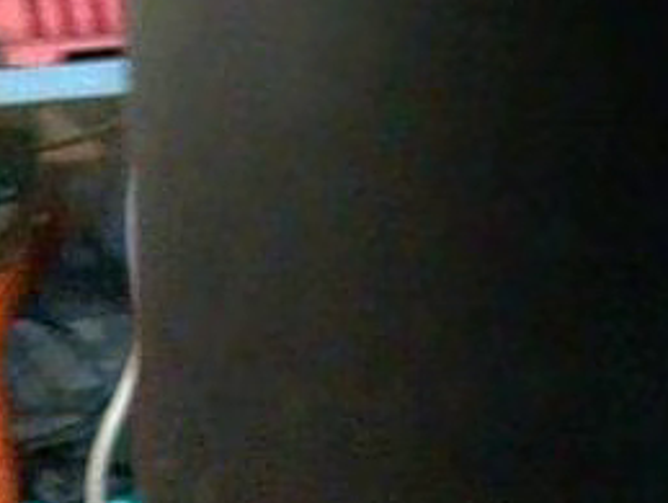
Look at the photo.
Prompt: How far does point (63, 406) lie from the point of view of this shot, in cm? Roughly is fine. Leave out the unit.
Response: 76

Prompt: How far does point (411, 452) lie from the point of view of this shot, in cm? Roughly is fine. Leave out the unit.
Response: 7

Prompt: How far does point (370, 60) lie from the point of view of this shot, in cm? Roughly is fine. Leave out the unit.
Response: 7

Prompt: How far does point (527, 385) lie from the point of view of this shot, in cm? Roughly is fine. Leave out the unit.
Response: 7

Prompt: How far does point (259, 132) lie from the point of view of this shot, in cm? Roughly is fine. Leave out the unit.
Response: 7

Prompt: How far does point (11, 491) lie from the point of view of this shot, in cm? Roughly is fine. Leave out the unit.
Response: 77

